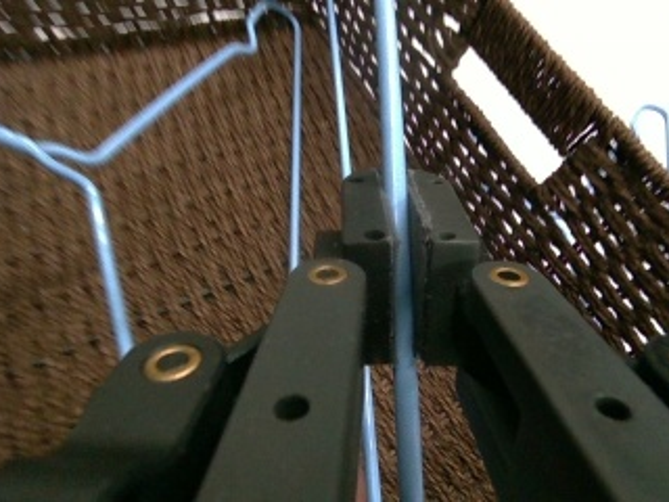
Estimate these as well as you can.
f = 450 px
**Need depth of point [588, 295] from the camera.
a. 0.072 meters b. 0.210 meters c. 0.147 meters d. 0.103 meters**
b.

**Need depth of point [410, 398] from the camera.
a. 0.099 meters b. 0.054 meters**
a.

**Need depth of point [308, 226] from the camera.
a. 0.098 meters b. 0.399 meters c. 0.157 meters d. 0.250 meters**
d.

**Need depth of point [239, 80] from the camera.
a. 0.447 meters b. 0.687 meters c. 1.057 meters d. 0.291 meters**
d.

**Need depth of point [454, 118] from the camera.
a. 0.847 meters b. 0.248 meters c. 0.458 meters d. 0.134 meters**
b.

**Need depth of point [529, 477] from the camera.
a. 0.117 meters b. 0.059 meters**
b.

